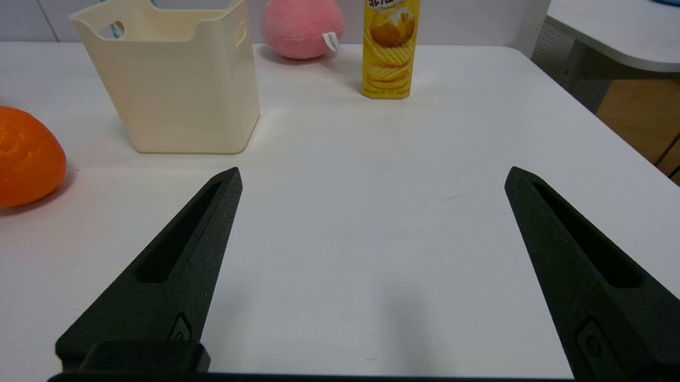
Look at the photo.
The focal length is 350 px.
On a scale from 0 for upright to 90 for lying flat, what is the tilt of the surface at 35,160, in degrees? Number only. 3
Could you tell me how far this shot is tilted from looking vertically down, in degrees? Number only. 50
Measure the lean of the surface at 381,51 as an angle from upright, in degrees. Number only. 3
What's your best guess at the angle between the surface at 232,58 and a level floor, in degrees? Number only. 85
